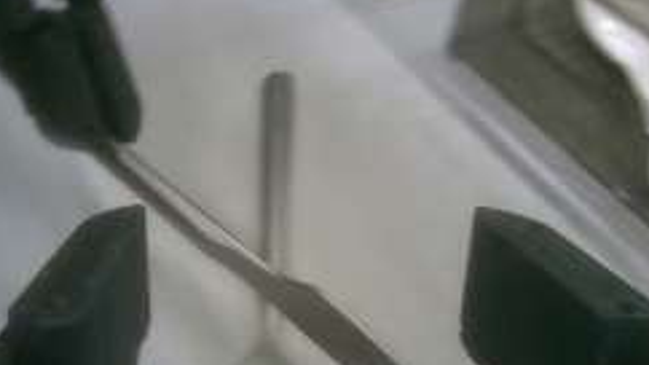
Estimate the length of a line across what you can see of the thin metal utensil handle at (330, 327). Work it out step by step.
True size ≈ 1.5 cm
Edge pixels: (316, 345), (344, 312)
Size in the image = √((344 − 316)² + (345 − 312)²) = 43 px
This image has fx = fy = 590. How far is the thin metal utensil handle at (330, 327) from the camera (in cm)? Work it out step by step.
Distance from the camera = focal length × true size / size in the image = 590 × 1.5 / 43 = 20.6 cm
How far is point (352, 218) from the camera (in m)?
0.218
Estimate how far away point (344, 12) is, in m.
0.295
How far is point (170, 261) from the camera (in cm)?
20.4
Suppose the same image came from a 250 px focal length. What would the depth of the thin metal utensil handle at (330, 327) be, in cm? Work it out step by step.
Distance from the camera = focal length × true size / size in the image = 250 × 1.5 / 43 = 8.7 cm
